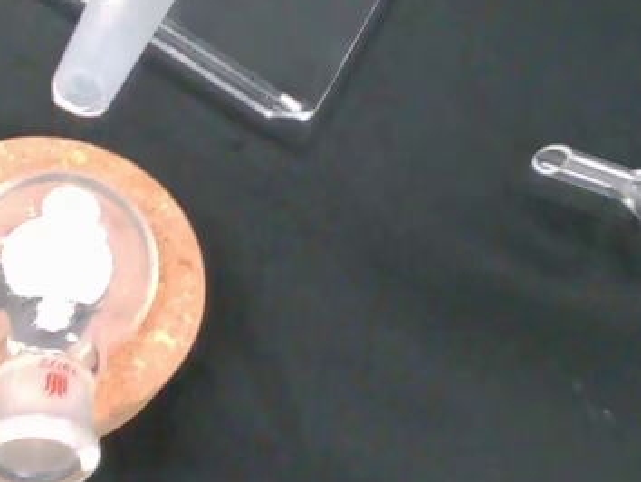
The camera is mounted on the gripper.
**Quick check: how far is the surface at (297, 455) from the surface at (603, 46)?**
21.3 cm

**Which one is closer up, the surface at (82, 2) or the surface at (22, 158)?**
the surface at (22, 158)

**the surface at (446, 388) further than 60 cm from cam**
no

